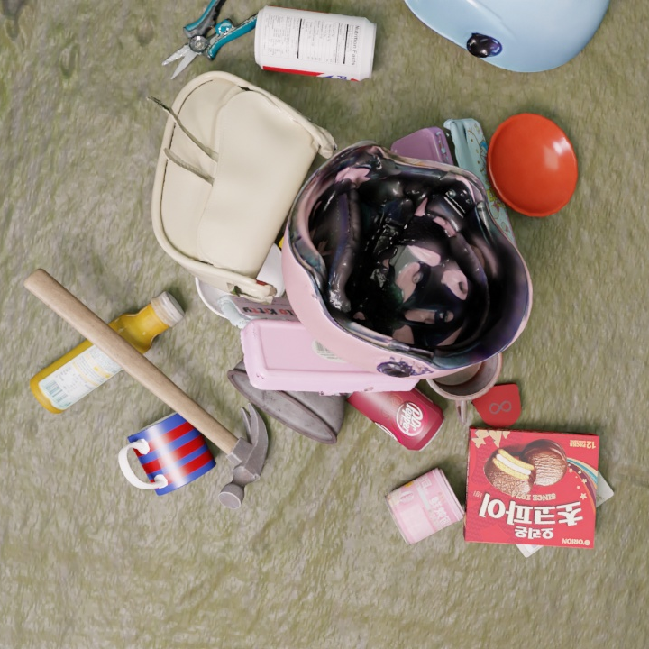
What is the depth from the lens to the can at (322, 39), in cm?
94.7
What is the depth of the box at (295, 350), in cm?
89.5
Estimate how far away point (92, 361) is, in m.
0.931
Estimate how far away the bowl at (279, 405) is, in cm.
94.0
